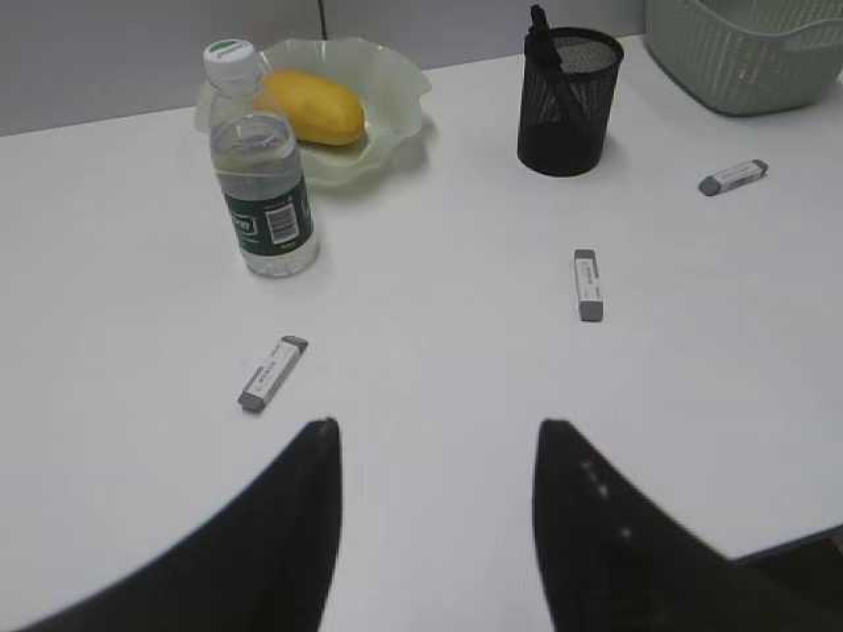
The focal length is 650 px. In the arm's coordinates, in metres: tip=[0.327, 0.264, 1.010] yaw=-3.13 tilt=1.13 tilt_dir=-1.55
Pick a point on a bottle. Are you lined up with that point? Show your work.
Bottle: at (265, 184)
Going straight down, the gripper lands: below the picture
Error right in the picture: about -0.115 m
Error up in the picture: about 0.297 m
Picture right, in the arm's axes = (cos(yaw), sin(yaw)) = (cos(-3.13), sin(-3.13)) = (-1.000, -0.012)
Picture up, in the arm's axes = (-sin(yaw), cos(yaw)) = (0.012, -1.000)
Move = error right * picture right + error up * picture up = -0.115 * (-1.000, -0.012) + 0.297 * (0.012, -1.000) = (0.119, -0.296) m
New position = tip + move = (0.327, 0.264) + (0.119, -0.296) = (0.446, -0.032) m
Distance to move = sqrt(0.119^2 + (-0.296)^2) = 0.319 m
Lined up (within 0.02 m)? 0.319 >= 0.02, so no
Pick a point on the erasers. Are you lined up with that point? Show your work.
Erasers: at (273, 373)
Going straight down, the gripper lands: below the picture
Error right in the picture: about -0.106 m
Error up in the picture: about 0.197 m
Picture right, in the arm's axes = (cos(yaw), sin(yaw)) = (cos(-3.13), sin(-3.13)) = (-1.000, -0.012)
Picture up, in the arm's axes = (-sin(yaw), cos(yaw)) = (0.012, -1.000)
Move = error right * picture right + error up * picture up = -0.106 * (-1.000, -0.012) + 0.197 * (0.012, -1.000) = (0.108, -0.196) m
New position = tip + move = (0.327, 0.264) + (0.108, -0.196) = (0.435, 0.068) m
Distance to move = sqrt(0.108^2 + (-0.196)^2) = 0.224 m
Lined up (within 0.02 m)? 0.224 >= 0.02, so no
